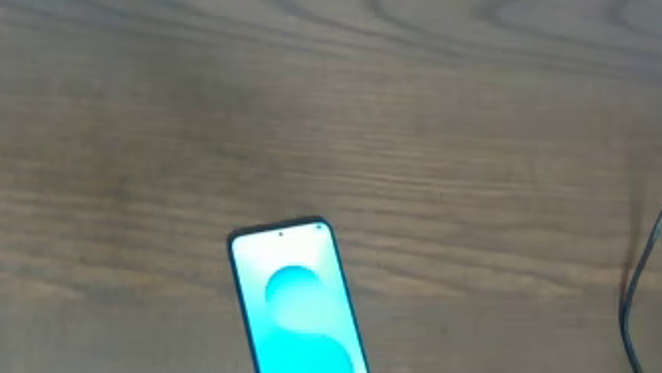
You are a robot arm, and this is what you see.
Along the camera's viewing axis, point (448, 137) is 20.8 inches out.
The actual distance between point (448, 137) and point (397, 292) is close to 5.4 inches.
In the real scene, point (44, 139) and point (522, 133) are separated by 14.6 inches, point to point.
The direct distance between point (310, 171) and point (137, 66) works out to 5.7 inches.
